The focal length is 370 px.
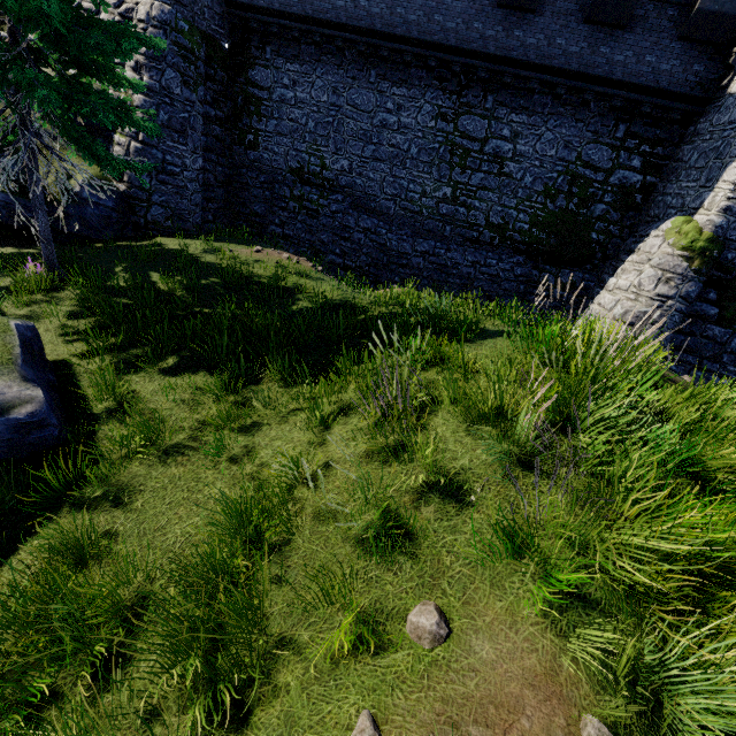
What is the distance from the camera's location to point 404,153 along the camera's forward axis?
16.3 meters

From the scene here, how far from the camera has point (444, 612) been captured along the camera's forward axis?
3.34m

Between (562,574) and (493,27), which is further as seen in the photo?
(493,27)

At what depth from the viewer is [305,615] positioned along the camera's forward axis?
11.9 ft

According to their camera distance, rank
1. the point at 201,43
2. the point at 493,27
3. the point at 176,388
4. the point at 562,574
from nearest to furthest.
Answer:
the point at 562,574 < the point at 176,388 < the point at 493,27 < the point at 201,43

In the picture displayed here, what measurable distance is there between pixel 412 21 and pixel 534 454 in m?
17.2

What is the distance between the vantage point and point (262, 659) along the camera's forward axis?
135 inches

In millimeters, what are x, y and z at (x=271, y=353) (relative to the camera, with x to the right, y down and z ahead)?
(-1958, -293, 7504)

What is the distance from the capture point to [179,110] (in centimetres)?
1441

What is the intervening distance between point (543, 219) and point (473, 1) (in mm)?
8126

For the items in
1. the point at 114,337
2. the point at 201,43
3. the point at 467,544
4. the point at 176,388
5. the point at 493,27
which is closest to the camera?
the point at 467,544

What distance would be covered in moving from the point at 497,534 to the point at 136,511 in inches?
179

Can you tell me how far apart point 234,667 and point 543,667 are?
2.64 metres

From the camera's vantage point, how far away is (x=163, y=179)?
1465 cm

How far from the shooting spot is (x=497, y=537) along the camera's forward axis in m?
3.58

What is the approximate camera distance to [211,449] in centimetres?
582

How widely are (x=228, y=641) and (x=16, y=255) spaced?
1356 cm

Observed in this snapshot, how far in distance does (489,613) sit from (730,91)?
17.3 meters

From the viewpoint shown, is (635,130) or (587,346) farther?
(635,130)

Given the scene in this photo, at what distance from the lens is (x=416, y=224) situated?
17281 mm

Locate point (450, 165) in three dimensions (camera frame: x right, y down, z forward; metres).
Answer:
(3.55, -8.77, 15.90)

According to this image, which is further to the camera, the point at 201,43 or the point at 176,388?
the point at 201,43

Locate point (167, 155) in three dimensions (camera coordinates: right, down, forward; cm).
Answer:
(-790, -836, 1449)
